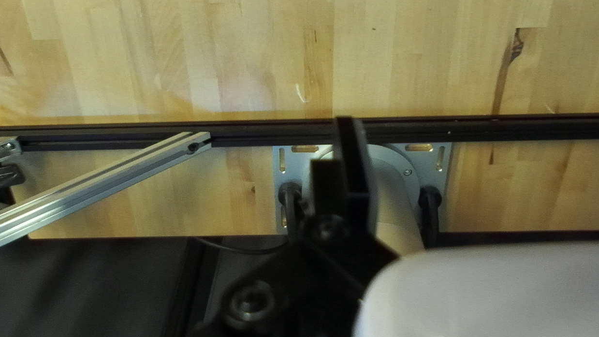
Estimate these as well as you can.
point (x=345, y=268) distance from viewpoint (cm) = 9.6
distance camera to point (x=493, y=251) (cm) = 8.1
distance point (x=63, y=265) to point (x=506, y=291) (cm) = 74.9
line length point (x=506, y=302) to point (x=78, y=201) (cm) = 42.9
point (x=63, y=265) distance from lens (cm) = 72.1
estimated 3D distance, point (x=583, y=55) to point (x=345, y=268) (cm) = 48.1
